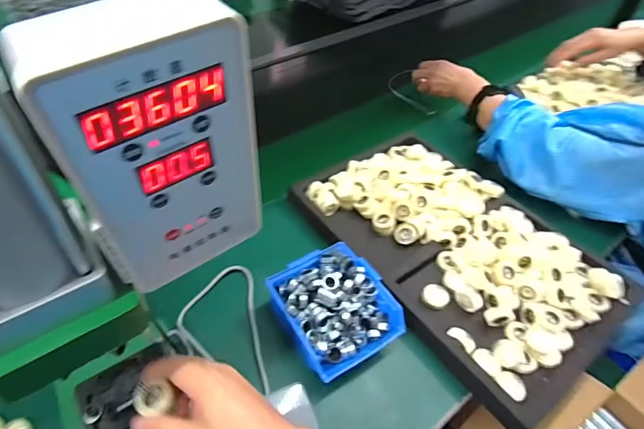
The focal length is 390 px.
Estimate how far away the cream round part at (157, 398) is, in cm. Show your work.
Endpoints: (133, 398), (176, 398)
Actual size ≈ 3.8 cm
Size in pixels = 176 - 133 = 43 px
Depth = focal length × actual size / size in pixels = 390 × 3.8 / 43 = 34.5 cm
